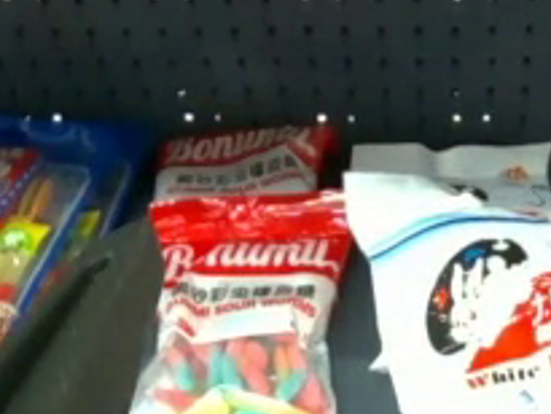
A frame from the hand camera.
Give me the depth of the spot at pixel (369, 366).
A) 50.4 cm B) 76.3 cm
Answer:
A) 50.4 cm
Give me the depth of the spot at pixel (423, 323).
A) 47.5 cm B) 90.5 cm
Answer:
A) 47.5 cm
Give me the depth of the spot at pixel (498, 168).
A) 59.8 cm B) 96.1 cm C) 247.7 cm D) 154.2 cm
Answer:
A) 59.8 cm
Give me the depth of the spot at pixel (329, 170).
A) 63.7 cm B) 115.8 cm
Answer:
A) 63.7 cm
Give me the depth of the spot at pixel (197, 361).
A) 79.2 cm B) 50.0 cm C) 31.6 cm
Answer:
B) 50.0 cm
